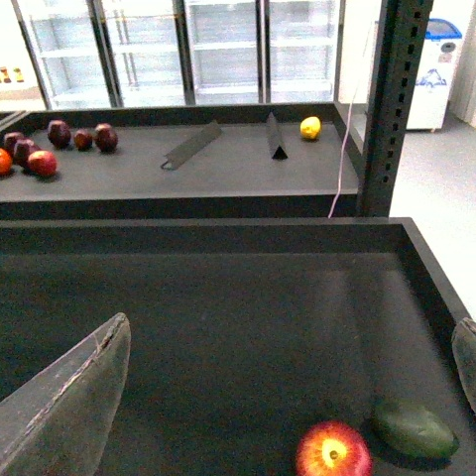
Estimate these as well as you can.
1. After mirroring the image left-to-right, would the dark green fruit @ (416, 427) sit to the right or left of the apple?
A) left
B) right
A
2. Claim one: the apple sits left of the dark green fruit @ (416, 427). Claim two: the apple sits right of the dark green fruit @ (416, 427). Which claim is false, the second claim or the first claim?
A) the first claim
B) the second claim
B
